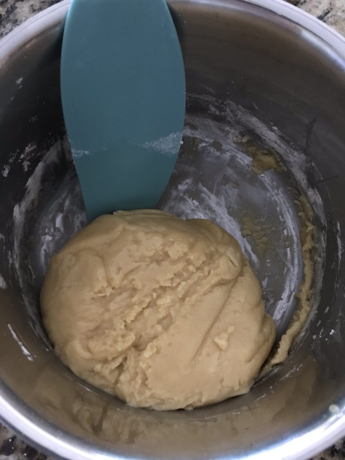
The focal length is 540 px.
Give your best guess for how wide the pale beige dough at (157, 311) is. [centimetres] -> 12.0
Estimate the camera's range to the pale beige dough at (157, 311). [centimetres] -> 27.6
